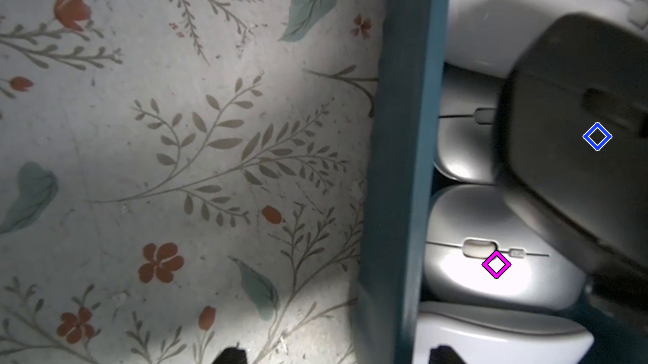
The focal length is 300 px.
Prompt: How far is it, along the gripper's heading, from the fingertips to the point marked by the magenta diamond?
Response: 1.8 inches.

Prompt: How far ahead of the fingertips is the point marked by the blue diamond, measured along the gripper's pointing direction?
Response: 0.4 inches.

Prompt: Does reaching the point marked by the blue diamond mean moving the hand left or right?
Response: Right.

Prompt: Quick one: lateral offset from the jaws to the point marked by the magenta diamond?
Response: 3.0 inches right.

